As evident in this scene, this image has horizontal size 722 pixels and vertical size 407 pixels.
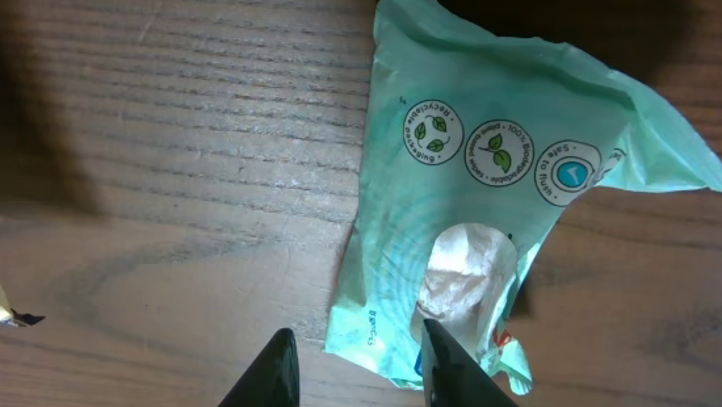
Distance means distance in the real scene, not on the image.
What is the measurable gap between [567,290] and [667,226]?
0.037m

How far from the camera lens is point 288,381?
7.8cm

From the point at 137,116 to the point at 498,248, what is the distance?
0.106 metres

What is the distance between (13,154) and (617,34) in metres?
0.176

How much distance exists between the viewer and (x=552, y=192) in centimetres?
9.6

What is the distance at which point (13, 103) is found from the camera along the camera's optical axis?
12.0cm

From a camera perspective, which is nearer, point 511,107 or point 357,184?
point 511,107

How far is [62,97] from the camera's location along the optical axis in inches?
4.68

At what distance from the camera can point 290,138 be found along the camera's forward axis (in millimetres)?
124

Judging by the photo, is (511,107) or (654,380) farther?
(654,380)

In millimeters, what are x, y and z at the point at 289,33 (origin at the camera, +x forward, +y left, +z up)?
(108, 18, 43)

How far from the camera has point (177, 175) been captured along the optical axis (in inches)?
5.19

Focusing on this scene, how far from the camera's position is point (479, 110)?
0.096 m

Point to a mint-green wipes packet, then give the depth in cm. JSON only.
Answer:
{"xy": [482, 181], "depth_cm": 9.9}

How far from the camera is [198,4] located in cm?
10.5

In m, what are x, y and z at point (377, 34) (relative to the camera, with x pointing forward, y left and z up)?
(0.101, -0.004, 0.040)

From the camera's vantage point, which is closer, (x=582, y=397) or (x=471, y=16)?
(x=471, y=16)

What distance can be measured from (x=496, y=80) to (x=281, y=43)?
54 mm
